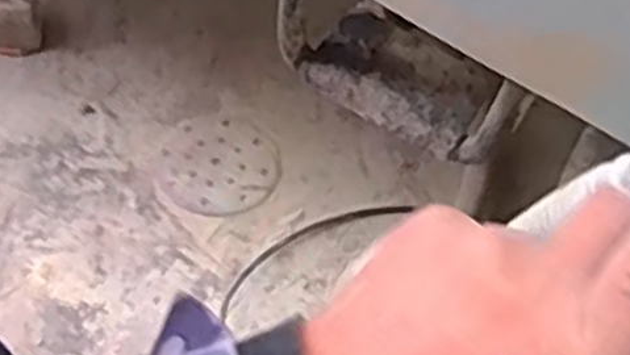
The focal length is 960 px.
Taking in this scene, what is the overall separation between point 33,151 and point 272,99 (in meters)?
0.306

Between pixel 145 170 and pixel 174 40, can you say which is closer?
pixel 145 170

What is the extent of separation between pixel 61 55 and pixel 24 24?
67mm

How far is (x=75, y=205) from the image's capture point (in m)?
1.092

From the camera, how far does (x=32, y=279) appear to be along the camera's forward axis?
1033 millimetres

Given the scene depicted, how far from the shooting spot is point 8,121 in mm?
1140

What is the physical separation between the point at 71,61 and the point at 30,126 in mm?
119

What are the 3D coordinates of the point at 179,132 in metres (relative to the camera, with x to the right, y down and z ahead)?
(-0.168, -0.056, 1.178)

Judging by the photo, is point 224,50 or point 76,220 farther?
point 224,50

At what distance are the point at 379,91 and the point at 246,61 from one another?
55.7 centimetres

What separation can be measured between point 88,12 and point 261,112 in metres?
0.278

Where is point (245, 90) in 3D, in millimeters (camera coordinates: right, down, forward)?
(-91, -114, 1235)

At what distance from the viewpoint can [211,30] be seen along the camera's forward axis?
1.276 meters

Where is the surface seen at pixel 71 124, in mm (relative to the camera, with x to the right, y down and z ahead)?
(-296, -65, 1157)

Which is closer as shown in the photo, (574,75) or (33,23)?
(574,75)

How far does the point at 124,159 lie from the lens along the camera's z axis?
1.143m

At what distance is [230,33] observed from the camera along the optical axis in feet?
4.200

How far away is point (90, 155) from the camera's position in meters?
1.135

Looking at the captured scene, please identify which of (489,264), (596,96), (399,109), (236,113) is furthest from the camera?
(236,113)

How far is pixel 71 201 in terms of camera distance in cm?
109.3

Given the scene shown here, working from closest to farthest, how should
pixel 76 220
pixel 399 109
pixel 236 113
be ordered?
pixel 399 109 → pixel 76 220 → pixel 236 113

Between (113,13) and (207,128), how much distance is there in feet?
0.723

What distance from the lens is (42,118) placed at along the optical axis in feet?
3.780
